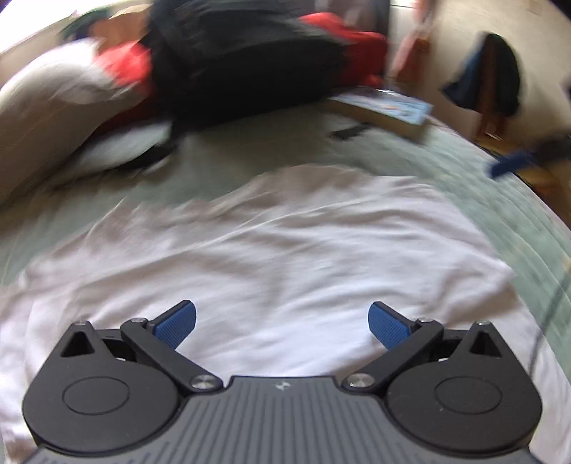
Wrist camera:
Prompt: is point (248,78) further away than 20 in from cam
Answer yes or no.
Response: no

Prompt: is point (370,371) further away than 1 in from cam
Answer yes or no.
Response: yes

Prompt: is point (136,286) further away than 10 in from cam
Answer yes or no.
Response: no

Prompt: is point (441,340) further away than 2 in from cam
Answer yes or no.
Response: yes

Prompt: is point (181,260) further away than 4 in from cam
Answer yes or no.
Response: yes

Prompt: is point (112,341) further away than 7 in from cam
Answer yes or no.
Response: no

